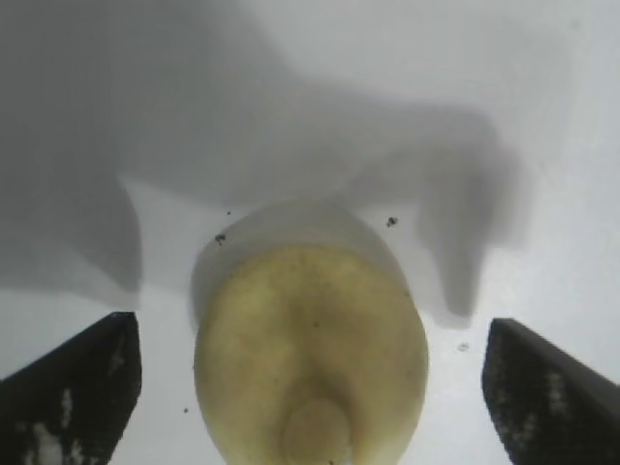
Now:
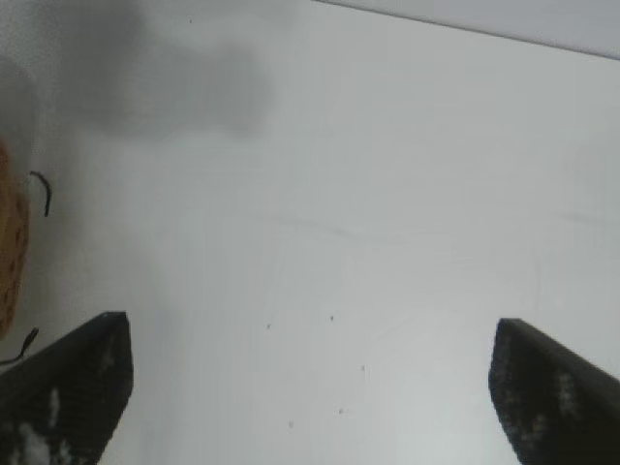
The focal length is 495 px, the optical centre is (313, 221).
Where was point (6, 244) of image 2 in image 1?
out of view
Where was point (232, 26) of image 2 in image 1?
out of view
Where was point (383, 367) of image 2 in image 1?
[483, 325]
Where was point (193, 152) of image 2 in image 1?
out of view
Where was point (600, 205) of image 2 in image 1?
out of view
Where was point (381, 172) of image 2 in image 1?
out of view
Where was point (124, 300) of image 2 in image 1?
out of view
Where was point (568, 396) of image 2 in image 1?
on the gripper
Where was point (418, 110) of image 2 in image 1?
out of view
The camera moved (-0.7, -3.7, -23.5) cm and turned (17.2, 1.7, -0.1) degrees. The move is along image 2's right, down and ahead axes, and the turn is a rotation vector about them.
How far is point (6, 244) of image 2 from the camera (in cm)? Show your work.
In image 1: out of view, so can't triangulate
Depth by eye ≈ 33.5 cm
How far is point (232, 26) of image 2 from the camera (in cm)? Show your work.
In image 1: out of view, so can't triangulate
Depth by eye ≈ 37.8 cm
